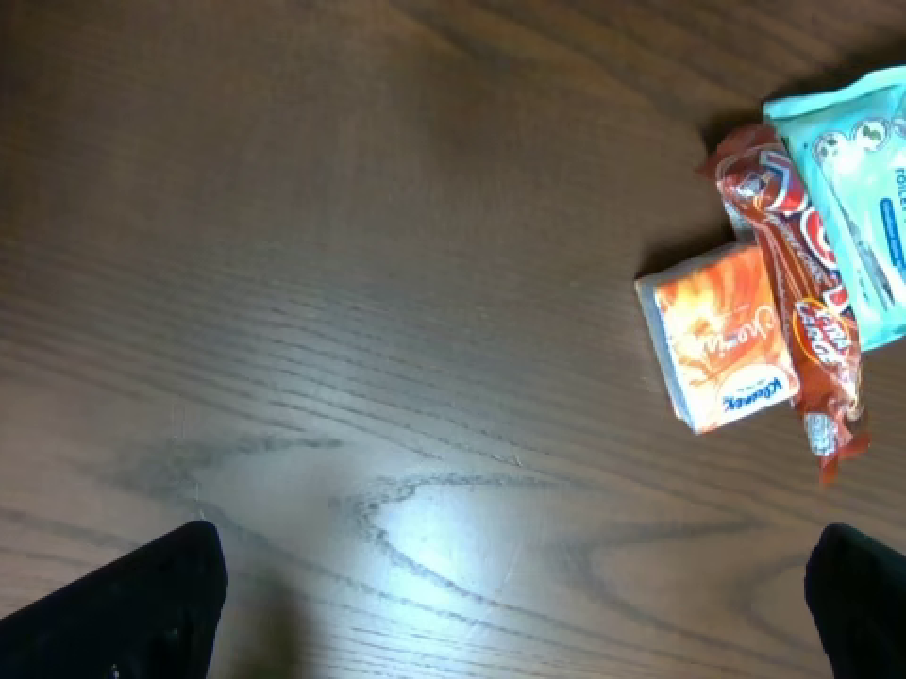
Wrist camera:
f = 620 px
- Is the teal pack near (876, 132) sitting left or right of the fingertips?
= right
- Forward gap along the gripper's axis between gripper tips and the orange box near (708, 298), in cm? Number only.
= 17
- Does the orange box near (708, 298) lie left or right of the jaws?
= right
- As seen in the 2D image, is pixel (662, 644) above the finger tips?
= no
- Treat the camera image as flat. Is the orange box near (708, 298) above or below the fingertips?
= above
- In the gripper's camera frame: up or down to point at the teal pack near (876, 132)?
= up
